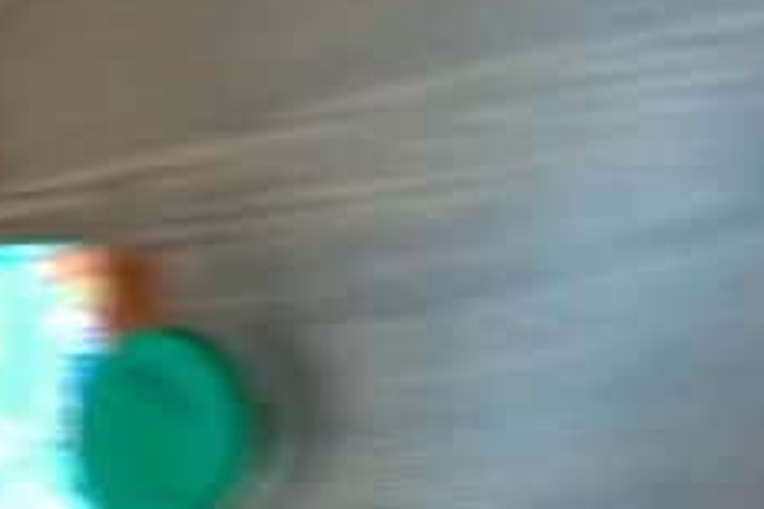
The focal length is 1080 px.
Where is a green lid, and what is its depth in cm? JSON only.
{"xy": [170, 441], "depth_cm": 34.6}
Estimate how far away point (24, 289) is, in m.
0.447
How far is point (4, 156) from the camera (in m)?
0.490
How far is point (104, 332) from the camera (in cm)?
41.0
